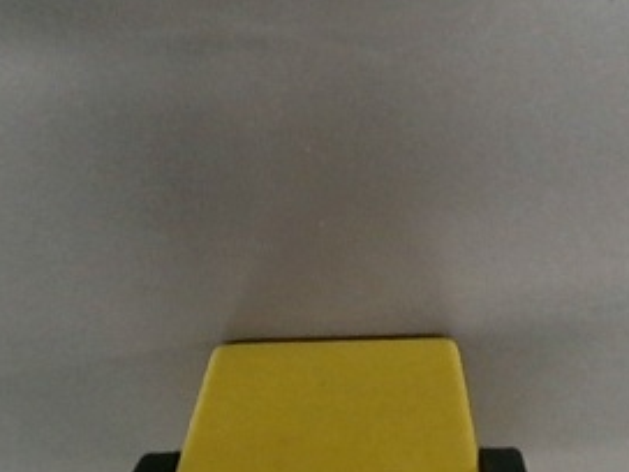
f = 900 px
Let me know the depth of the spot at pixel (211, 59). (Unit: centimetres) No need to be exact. about 16 cm
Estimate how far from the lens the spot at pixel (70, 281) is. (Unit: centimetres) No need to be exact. about 18 cm
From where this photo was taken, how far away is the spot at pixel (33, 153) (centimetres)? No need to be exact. about 17 cm
